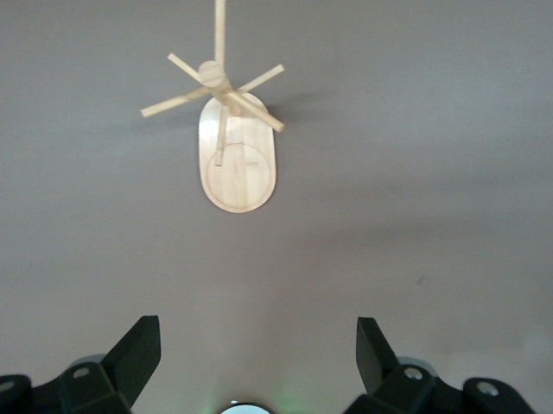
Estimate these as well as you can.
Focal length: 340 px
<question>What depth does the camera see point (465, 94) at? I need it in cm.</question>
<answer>~62cm</answer>
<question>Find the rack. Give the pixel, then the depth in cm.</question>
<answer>(233, 147), 61cm</answer>
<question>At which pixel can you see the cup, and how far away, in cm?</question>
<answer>I can't tell, because I don't see any cup.</answer>
